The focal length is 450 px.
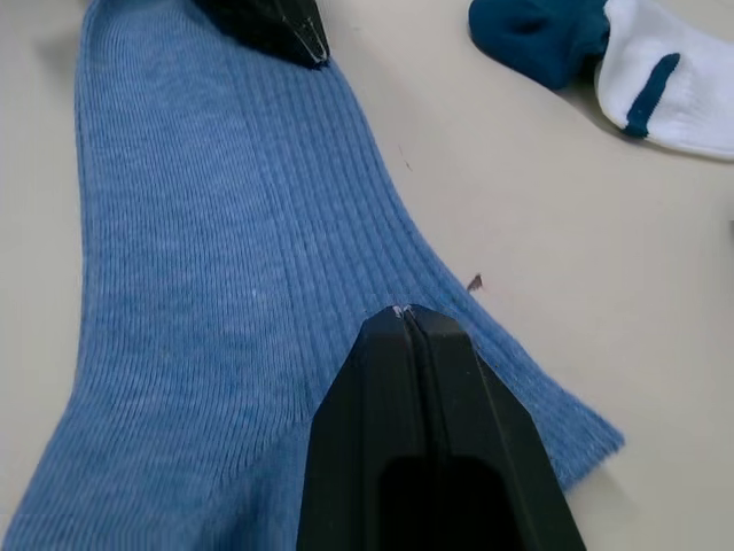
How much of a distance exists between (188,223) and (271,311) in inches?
1.28

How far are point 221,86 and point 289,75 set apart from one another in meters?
0.02

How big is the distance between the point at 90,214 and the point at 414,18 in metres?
0.15

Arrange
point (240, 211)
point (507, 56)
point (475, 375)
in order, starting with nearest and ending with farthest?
1. point (475, 375)
2. point (240, 211)
3. point (507, 56)

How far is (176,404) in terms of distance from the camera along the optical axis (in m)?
0.09

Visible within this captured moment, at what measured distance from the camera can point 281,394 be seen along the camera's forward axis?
0.297 feet

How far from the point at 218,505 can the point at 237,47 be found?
0.460ft

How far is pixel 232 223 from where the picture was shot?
0.11 meters

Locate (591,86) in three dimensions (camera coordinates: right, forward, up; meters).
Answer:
(0.091, 0.178, 0.076)

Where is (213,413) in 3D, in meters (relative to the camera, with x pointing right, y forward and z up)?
(-0.030, 0.088, -0.027)

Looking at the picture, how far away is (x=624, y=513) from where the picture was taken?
0.09 m

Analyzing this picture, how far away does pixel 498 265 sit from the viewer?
0.394 ft

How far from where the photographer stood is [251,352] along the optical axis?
0.10m

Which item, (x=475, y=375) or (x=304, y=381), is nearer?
(x=475, y=375)

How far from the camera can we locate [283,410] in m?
0.09

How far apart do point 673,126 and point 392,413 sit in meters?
0.17

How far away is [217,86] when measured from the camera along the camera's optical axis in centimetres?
13.9

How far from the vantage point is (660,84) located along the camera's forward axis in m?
0.16

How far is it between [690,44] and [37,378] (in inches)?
10.04

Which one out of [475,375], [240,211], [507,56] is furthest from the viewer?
[507,56]

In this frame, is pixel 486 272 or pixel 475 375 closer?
pixel 475 375

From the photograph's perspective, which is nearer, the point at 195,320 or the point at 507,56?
the point at 195,320

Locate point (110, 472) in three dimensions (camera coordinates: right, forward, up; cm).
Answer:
(-4.6, 8.0, -3.5)
